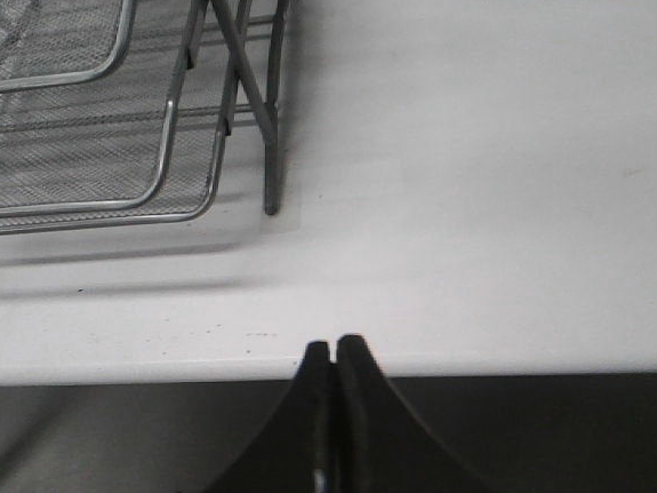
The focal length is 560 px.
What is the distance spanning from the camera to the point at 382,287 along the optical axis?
0.363 metres

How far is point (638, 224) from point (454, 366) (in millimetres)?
143

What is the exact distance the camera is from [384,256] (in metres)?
0.373

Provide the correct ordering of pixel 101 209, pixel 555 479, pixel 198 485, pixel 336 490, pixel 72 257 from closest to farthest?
pixel 336 490 → pixel 101 209 → pixel 72 257 → pixel 555 479 → pixel 198 485

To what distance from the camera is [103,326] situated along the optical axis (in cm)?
39.4

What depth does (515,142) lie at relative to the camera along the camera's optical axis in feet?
1.283

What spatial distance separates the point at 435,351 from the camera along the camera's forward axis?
0.338 metres

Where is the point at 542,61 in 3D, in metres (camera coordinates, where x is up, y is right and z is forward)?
(0.138, 0.160, 0.419)

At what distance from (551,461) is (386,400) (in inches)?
38.70

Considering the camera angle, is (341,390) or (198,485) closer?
(341,390)

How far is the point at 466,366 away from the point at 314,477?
281mm

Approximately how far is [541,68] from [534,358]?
0.220 meters

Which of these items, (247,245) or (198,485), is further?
(198,485)

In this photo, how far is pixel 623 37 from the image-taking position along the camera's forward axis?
1.357ft

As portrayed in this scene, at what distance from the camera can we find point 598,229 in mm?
350

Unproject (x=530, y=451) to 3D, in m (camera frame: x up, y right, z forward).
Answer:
(-0.340, 0.337, 0.956)

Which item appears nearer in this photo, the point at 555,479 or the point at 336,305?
the point at 336,305

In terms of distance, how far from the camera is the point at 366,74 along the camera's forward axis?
450mm

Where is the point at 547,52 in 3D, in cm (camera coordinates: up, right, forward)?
(14.6, 16.5, 42.2)

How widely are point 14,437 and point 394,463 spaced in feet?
4.501

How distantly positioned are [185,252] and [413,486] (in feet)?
1.185

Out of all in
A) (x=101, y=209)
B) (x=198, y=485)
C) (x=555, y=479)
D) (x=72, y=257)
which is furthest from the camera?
(x=198, y=485)

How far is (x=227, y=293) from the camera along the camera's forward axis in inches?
15.17
